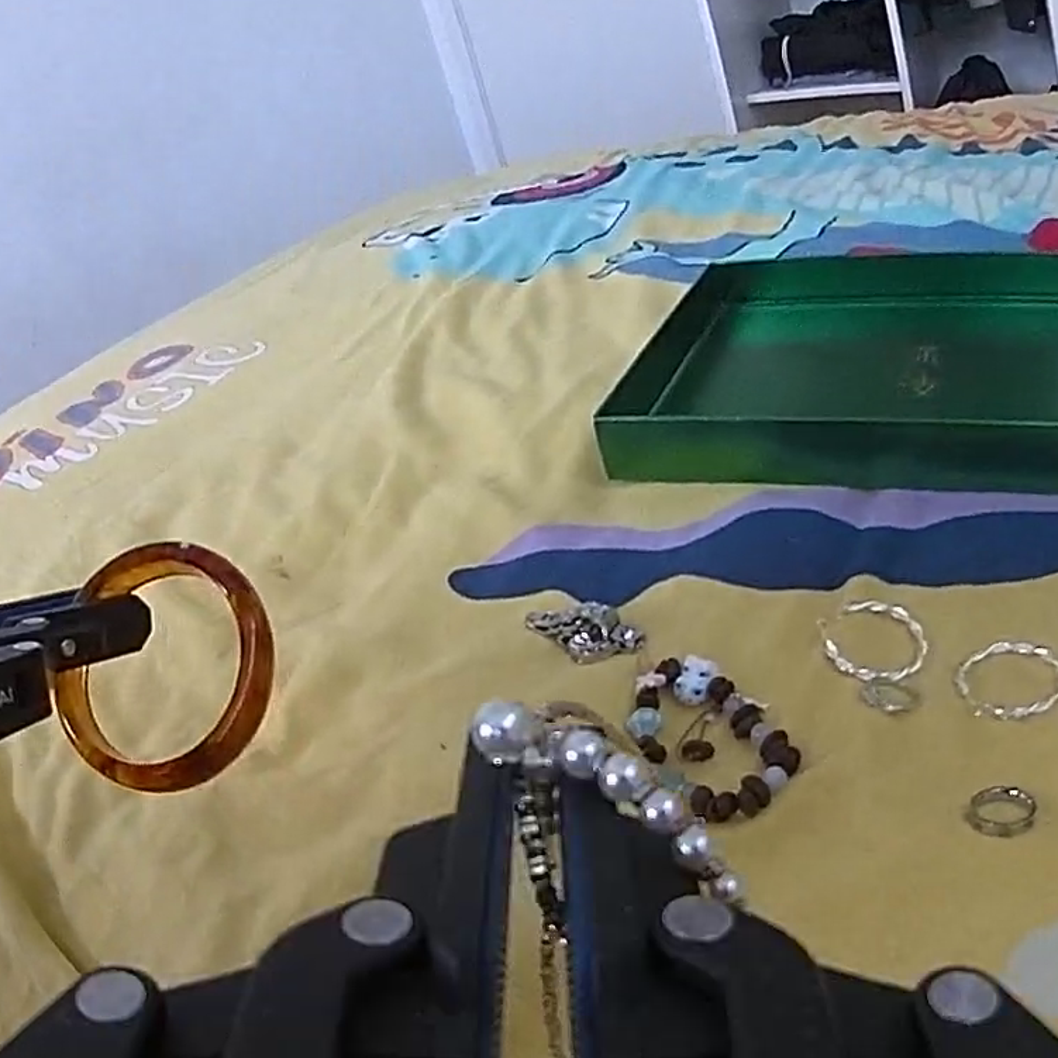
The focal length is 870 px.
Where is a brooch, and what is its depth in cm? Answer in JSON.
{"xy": [585, 631], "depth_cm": 34.7}
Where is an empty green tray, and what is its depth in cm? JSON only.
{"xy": [902, 455], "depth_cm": 35.0}
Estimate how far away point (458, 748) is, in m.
0.31
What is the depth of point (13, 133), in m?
1.53
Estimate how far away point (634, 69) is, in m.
2.26
